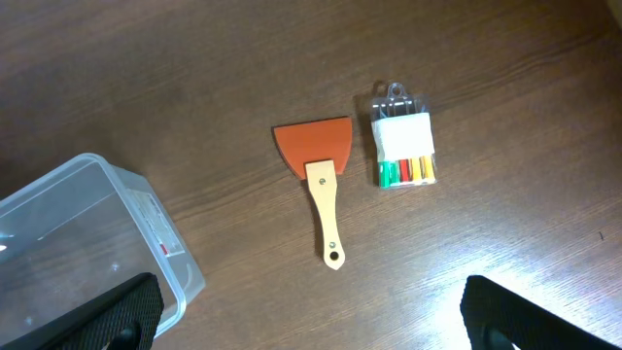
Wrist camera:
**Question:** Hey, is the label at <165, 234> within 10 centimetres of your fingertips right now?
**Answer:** No.

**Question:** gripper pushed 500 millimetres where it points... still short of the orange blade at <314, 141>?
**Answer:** No.

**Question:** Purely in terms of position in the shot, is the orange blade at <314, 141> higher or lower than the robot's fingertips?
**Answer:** Higher.

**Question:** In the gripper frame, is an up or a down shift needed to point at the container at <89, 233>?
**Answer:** Down.

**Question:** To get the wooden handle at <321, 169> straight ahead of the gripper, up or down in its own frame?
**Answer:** Down.

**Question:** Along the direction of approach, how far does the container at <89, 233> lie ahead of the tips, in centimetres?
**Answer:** 25.0 centimetres.

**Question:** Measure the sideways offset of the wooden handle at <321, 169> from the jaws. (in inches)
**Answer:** 0.5 inches to the right.

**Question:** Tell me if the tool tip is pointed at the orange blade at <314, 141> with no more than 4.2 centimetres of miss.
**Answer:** No.

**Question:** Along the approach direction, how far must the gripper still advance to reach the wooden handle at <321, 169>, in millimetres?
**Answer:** 279 millimetres.

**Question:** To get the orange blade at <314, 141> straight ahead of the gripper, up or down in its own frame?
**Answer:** Down.

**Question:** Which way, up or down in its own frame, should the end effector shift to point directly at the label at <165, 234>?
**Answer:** Down.

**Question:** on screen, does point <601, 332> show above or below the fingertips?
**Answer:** Below.

